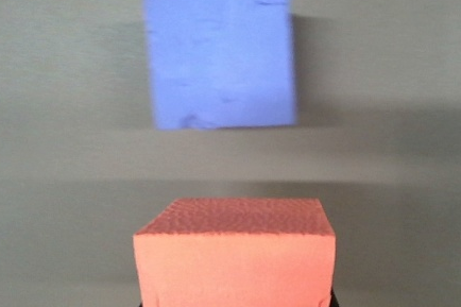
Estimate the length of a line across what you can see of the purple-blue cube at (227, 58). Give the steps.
True size ≈ 6.1 cm
Opposite edges: (149, 63), (292, 54)
Size in the image = sqrt((292 - 149)^2 + (63 - 54)^2) = 143 px
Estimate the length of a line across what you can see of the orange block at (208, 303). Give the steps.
True size ≈ 5.6 cm
Opposite edges: (142, 303), (328, 303)
Size in the image = 328 - 142 = 186 px
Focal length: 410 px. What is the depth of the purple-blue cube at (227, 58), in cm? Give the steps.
Distance from the camera = focal length * true size / size in the image = 410 * 6.1 / 143 = 17.5 cm
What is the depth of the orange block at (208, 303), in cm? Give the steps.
Distance from the camera = focal length * true size / size in the image = 410 * 5.6 / 186 = 12.3 cm
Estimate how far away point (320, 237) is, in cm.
11.9
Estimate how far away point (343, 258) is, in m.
0.253
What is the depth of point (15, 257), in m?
0.259
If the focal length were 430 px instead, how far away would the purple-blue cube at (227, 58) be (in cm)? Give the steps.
Distance from the camera = focal length * true size / size in the image = 430 * 6.1 / 143 = 18.3 cm
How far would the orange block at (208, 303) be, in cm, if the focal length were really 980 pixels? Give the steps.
Distance from the camera = focal length * true size / size in the image = 980 * 5.6 / 186 = 29.5 cm
